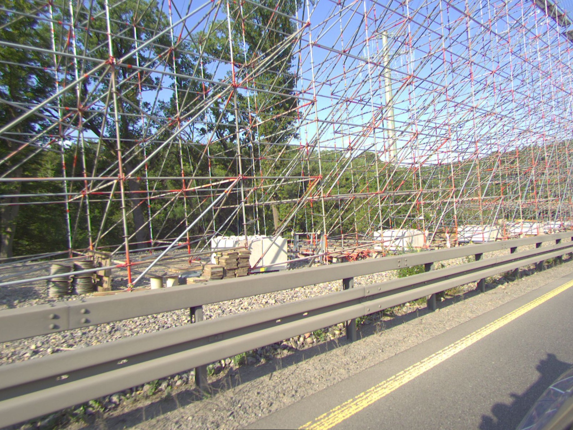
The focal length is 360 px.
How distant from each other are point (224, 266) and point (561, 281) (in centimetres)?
712

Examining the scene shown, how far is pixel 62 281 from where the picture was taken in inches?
329

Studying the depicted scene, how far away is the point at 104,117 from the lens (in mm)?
7043

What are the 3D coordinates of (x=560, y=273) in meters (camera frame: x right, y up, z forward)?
(6.59, -1.36, 8.81)

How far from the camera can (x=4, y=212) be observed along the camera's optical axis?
20892 mm

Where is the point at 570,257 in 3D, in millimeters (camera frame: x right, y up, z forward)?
(9329, -1348, 12036)

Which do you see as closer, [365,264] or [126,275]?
[126,275]

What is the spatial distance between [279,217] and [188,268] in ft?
66.9

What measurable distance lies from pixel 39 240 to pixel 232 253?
85.2ft

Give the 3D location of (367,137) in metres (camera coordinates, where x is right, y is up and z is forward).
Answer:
(2.46, 2.28, 10.87)

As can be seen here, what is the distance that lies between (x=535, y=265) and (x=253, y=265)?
7.25 m

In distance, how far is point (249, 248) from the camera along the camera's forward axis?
9160 millimetres

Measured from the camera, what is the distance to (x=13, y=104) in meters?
6.36

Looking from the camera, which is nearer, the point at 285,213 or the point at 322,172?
the point at 322,172

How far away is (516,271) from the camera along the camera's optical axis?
26.2 ft

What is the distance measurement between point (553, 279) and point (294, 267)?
19.8ft

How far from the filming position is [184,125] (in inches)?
275

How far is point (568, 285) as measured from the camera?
7.32 metres

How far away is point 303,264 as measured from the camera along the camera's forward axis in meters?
10.9

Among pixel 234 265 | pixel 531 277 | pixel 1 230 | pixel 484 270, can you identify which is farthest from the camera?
pixel 1 230

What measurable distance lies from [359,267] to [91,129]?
26004 mm

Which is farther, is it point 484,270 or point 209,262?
point 209,262

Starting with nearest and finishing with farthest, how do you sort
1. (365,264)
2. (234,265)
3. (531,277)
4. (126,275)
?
(234,265), (531,277), (126,275), (365,264)
